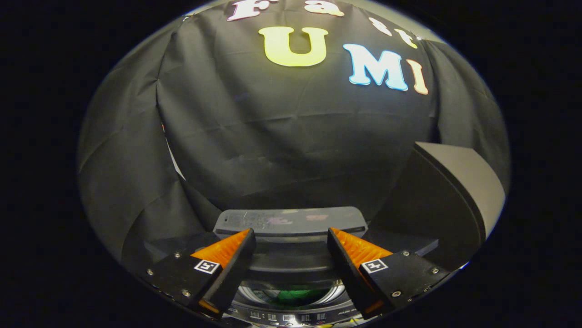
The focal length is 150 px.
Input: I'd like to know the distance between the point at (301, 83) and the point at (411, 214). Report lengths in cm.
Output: 65.3 centimeters.
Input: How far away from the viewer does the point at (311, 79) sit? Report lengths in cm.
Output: 53.1 centimeters.
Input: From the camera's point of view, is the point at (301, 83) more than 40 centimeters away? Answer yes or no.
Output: Yes.
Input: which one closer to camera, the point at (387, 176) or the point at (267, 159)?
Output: The point at (267, 159).
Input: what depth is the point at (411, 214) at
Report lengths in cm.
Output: 22.8 centimeters.
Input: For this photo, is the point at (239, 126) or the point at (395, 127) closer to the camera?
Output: The point at (239, 126).
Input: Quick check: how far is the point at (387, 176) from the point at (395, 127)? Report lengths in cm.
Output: 37.2 centimeters.
